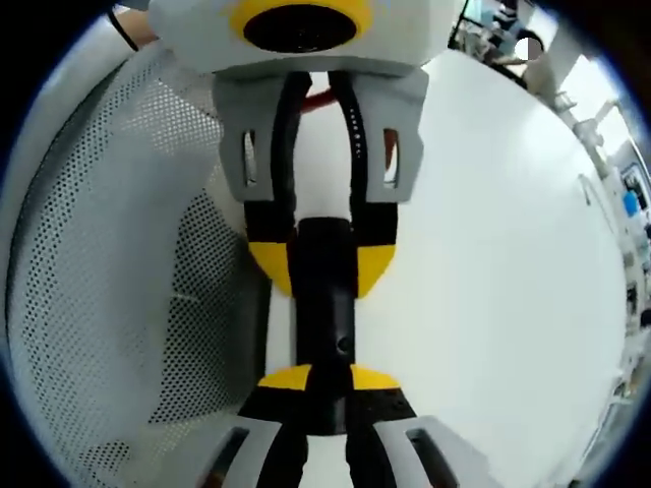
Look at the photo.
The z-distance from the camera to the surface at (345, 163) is 16.9 centimetres.
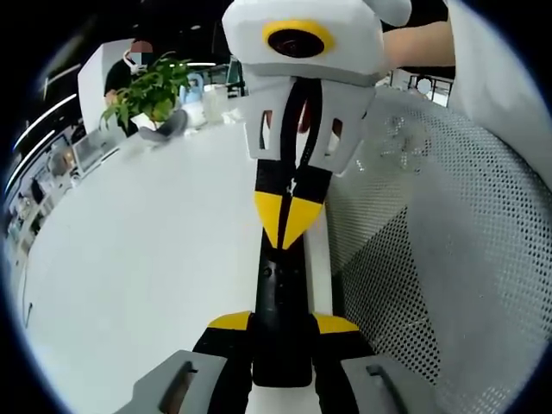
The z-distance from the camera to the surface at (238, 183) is 24.7 centimetres.
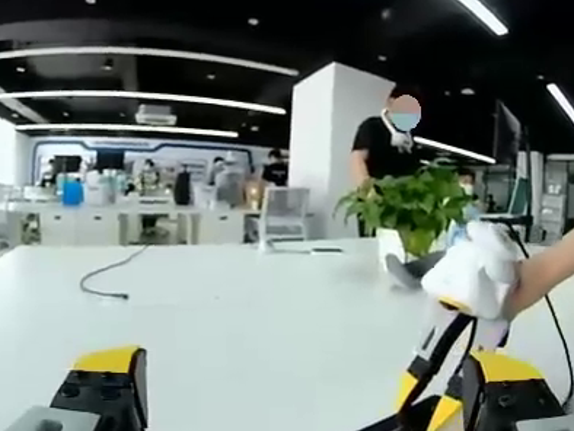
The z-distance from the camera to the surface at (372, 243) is 127.9 centimetres.
